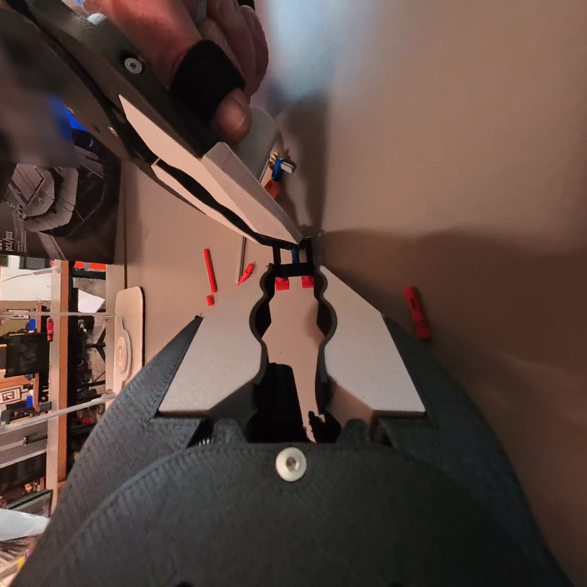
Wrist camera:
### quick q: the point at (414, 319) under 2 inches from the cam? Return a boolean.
false

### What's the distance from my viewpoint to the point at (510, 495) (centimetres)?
approximately 4.8 centimetres

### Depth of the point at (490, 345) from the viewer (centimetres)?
approximately 9.7 centimetres

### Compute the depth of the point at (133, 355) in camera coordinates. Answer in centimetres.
approximately 39.7 centimetres

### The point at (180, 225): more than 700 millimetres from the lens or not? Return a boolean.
false

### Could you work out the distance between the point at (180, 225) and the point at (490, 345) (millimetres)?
approximately 311 millimetres

